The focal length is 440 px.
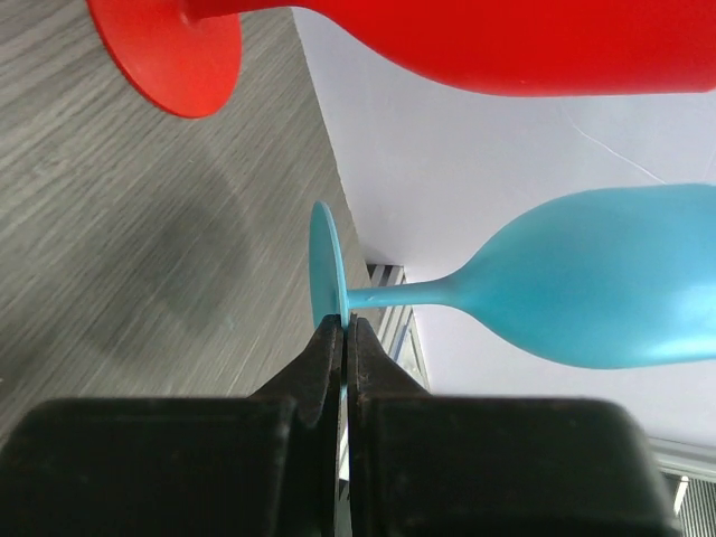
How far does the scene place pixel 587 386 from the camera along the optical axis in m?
0.530

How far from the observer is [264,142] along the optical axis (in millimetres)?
221

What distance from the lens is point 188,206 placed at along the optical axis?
0.176m

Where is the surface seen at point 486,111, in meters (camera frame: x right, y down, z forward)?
(0.095, -0.114, 0.308)

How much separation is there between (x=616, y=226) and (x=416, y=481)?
128mm

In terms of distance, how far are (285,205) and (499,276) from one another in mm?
140

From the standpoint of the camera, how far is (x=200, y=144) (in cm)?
18.0

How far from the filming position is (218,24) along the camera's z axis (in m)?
0.179

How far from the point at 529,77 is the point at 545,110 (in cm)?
19.6

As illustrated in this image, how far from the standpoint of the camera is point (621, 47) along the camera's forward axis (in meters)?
0.113

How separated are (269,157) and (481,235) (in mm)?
238

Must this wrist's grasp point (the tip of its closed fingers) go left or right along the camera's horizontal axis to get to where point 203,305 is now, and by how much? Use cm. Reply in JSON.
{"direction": "left", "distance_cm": 6.2}

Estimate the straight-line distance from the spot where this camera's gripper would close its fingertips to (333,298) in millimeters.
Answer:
11

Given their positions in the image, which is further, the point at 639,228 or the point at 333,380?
the point at 639,228

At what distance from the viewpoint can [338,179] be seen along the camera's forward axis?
0.998 ft

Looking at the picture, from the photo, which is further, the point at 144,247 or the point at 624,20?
the point at 144,247

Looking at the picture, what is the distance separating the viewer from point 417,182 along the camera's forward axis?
14.73 inches

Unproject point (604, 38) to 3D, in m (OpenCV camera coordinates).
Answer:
(0.065, -0.061, 0.112)

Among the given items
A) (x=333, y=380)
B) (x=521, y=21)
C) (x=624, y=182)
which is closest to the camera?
(x=333, y=380)

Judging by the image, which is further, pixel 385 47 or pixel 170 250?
pixel 170 250

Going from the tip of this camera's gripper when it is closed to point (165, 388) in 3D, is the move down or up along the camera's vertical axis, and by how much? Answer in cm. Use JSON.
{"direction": "down", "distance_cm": 2.7}

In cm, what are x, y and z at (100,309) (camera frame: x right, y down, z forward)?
(-8.2, 1.2, 14.3)

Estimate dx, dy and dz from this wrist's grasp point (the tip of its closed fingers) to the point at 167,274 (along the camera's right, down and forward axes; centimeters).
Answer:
(-6.9, -1.7, 1.9)

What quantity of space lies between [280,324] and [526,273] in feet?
0.496

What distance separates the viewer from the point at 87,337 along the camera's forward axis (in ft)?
0.459

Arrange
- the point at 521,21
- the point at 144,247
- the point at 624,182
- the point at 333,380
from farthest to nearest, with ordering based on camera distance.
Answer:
the point at 624,182 > the point at 144,247 > the point at 521,21 > the point at 333,380

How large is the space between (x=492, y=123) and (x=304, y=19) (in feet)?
0.483
